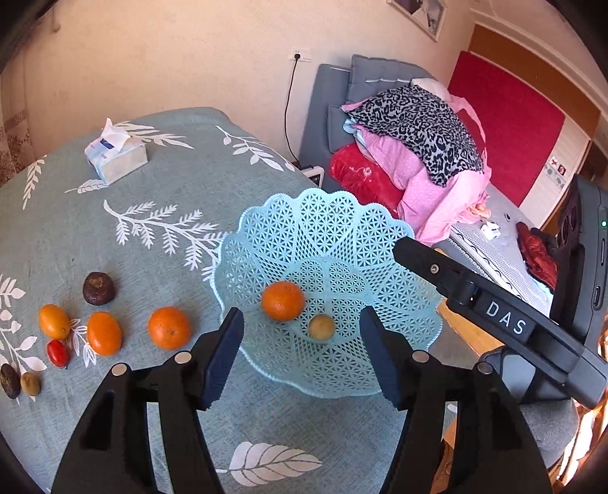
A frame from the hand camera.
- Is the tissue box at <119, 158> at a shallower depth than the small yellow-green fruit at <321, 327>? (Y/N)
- N
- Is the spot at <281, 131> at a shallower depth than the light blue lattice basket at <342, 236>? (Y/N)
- N
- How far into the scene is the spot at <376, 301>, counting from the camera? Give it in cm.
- roughly 24.9 centimeters
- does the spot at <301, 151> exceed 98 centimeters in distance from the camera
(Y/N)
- Y
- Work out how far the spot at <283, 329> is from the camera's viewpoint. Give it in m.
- roughly 0.214 meters
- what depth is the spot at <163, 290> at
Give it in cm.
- roughly 21.2 centimeters
